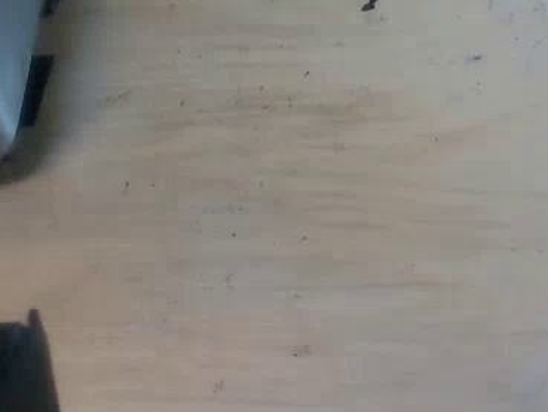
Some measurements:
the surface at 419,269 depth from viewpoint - 30.4 cm
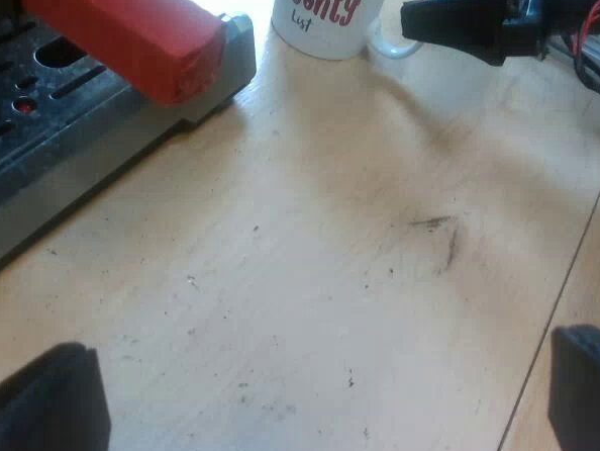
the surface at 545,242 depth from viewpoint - 41.6 cm
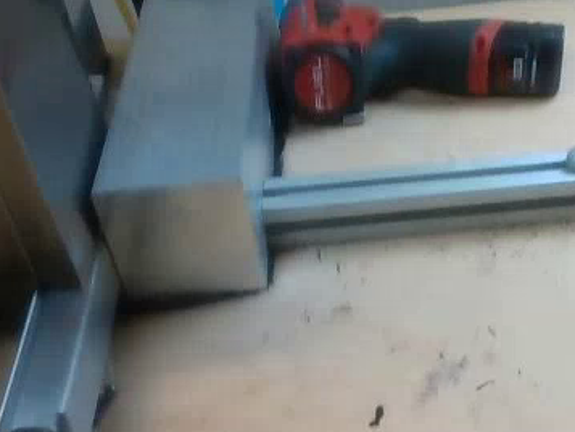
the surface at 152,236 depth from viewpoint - 53.2 cm
